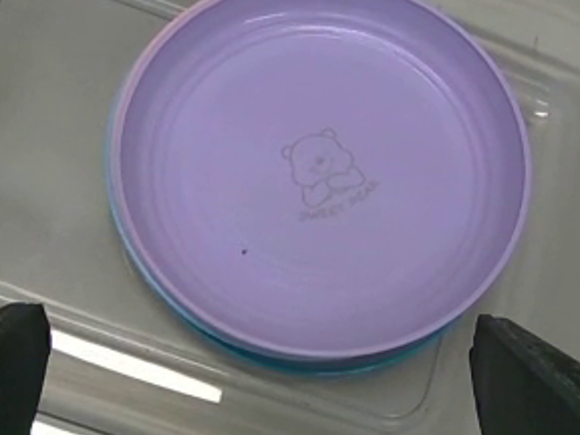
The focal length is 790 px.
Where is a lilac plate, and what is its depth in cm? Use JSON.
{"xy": [319, 168], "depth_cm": 39.1}
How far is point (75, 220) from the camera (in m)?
0.405
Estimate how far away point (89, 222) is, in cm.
40.6
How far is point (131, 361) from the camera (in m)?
0.390
